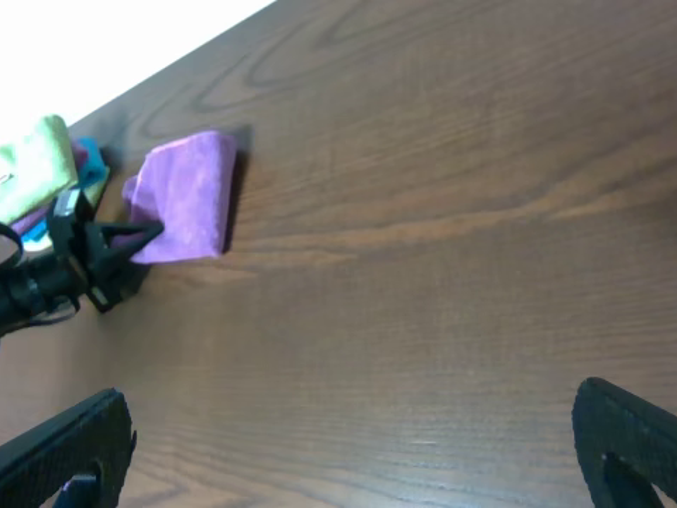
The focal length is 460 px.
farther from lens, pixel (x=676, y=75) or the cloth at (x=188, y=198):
the cloth at (x=188, y=198)
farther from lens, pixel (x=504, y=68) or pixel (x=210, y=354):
pixel (x=210, y=354)
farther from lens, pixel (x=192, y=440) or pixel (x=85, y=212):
pixel (x=85, y=212)
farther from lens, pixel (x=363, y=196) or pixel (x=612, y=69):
pixel (x=363, y=196)
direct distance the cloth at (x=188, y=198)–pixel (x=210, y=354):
16.2cm
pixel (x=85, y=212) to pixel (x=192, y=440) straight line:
29.9cm
